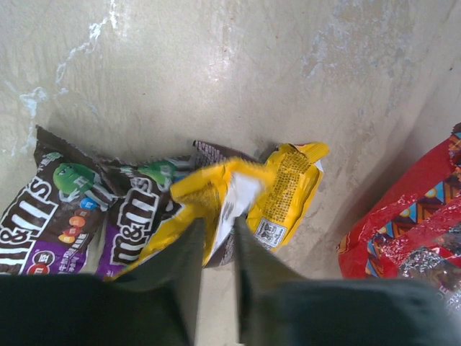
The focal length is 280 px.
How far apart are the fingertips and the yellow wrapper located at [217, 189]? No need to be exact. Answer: 2 centimetres.
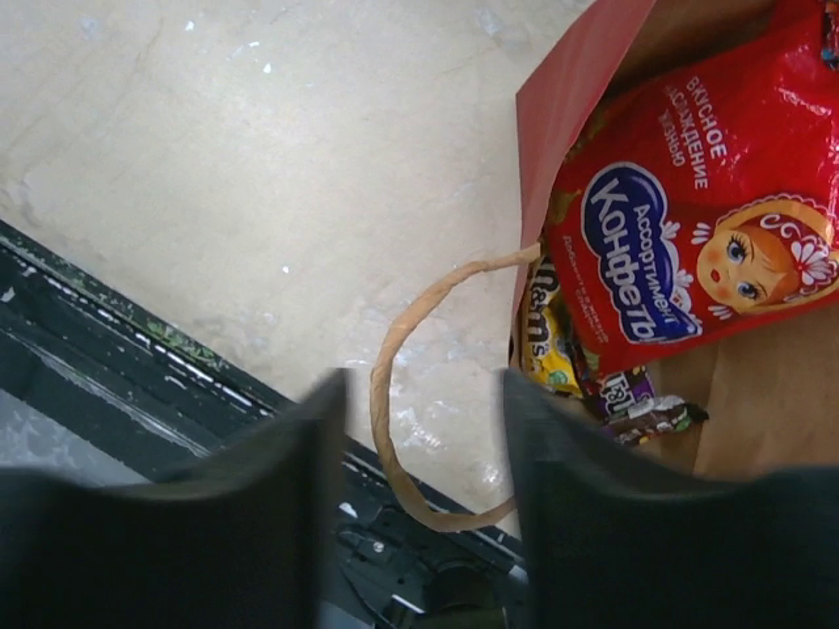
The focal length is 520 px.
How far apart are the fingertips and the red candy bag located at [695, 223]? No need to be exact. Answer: 19 centimetres.
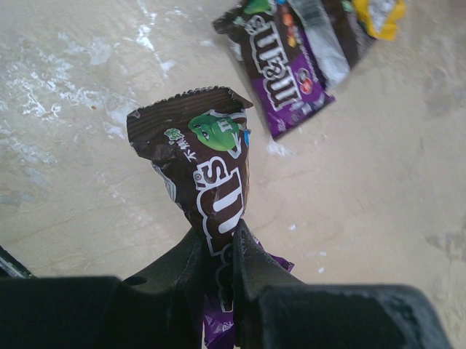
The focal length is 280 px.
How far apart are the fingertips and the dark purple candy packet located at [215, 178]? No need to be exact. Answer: 5 centimetres.
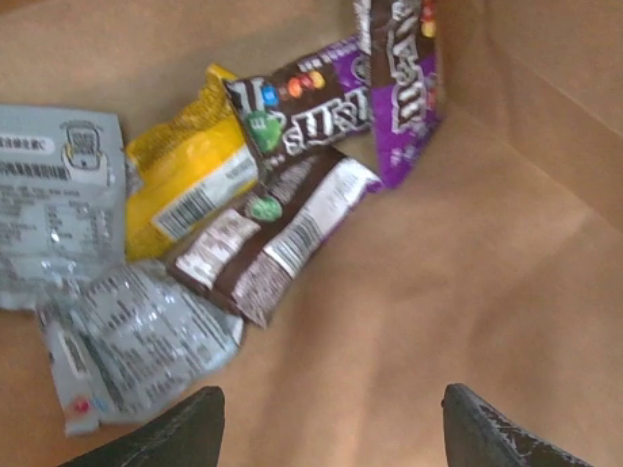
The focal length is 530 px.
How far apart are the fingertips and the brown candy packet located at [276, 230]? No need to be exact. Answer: 13 centimetres.
